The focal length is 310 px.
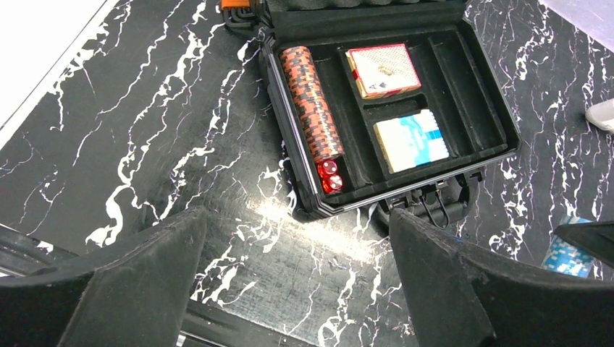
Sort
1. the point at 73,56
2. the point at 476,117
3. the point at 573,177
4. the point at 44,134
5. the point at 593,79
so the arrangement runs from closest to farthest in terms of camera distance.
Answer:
the point at 44,134 → the point at 73,56 → the point at 476,117 → the point at 573,177 → the point at 593,79

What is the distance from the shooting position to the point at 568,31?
0.602 metres

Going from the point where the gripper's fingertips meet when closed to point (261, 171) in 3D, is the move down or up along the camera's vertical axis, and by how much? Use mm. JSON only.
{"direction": "up", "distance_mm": 23}

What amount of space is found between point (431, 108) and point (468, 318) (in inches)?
16.06

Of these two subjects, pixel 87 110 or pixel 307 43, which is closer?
pixel 87 110

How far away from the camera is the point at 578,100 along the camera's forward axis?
1.850 feet

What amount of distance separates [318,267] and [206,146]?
0.186m

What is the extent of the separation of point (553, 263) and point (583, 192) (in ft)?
0.838

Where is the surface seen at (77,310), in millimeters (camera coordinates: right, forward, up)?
(-46, 64, -28)

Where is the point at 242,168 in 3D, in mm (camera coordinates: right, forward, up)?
(-66, 357, 9)

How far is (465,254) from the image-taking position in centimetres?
8.8

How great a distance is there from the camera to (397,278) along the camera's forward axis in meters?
0.382

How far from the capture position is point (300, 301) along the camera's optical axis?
1.125 ft

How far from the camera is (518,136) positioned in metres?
0.427

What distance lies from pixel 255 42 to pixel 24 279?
387 mm

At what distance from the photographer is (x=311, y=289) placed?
1.145ft

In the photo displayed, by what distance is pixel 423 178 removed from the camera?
0.368 m

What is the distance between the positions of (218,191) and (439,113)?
32.6 centimetres

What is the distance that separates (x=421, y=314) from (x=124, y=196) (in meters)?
0.303

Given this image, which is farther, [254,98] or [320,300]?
[254,98]

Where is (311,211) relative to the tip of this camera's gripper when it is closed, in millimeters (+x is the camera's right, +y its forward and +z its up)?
(14, 188, -20)

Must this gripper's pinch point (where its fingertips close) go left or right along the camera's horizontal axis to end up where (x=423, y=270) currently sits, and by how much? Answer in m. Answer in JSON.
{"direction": "right", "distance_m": 0.045}

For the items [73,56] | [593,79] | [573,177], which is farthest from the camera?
[593,79]

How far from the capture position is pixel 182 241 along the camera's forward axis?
0.120 metres

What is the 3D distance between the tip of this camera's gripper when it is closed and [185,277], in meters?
0.055

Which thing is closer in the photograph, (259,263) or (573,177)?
(259,263)

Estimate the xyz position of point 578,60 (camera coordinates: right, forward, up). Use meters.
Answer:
(0.530, 0.590, 0.222)
